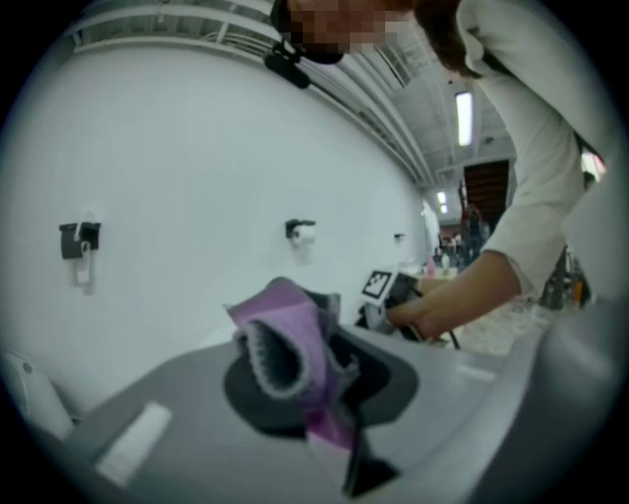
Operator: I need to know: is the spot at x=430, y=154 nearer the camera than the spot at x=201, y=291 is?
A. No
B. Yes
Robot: A
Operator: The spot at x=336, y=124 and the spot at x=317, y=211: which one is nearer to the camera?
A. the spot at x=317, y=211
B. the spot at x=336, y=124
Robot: A
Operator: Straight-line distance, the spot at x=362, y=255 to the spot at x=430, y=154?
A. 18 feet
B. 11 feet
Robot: B
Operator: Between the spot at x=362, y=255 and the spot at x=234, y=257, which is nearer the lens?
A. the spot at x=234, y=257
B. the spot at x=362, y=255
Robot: A
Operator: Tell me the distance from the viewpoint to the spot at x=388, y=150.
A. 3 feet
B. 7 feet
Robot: B
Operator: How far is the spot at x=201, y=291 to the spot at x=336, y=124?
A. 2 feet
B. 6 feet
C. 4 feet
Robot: B
